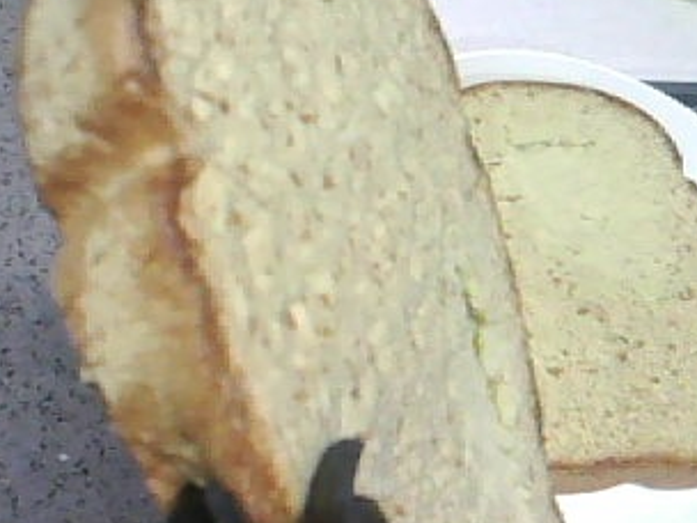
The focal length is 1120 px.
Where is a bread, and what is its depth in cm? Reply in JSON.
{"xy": [661, 384], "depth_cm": 31.9}
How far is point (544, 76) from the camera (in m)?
0.39
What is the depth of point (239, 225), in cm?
12.0
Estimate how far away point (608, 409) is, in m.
0.31
